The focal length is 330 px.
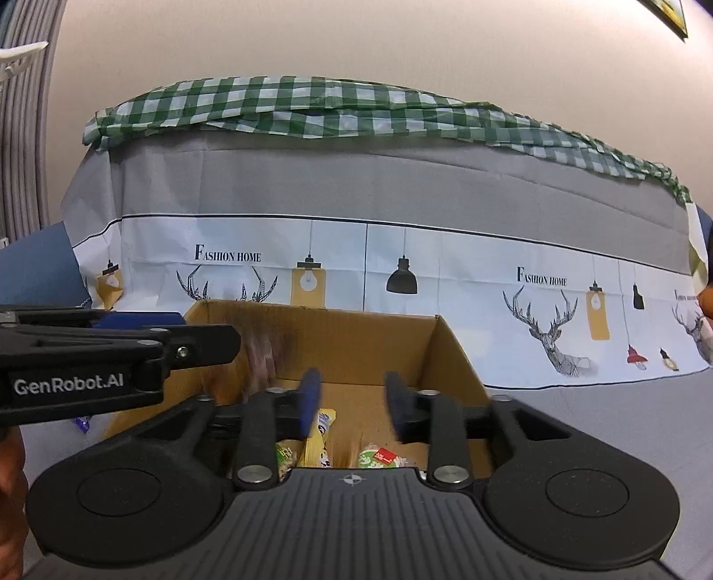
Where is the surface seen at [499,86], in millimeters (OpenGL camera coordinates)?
(361, 524, -643)

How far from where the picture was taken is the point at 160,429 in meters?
0.070

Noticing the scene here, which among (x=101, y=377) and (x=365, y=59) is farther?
(x=365, y=59)

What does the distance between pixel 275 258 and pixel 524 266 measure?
0.486 metres

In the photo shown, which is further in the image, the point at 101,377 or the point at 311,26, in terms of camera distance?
the point at 311,26

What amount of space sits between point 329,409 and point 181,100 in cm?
62.2

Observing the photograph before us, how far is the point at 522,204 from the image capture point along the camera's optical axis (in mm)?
600

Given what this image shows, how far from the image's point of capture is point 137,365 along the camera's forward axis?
0.288 feet

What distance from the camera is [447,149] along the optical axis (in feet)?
1.877

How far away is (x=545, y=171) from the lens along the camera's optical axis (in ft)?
1.938

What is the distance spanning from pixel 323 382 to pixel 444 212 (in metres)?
0.387

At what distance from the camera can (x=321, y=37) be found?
0.598 metres

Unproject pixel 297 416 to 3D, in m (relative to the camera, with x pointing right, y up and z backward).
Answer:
(-0.016, -0.034, -0.092)

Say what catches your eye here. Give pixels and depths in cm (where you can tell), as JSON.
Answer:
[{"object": "yellow stick packet", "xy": [321, 439], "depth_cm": 29.5}, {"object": "green packet", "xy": [285, 457]}, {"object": "green-and-red packet", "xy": [379, 457], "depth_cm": 27.6}]

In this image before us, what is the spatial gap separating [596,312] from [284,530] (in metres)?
0.780

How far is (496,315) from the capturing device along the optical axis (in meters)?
0.594

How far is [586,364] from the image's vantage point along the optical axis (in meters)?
0.523

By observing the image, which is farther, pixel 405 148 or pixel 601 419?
pixel 405 148
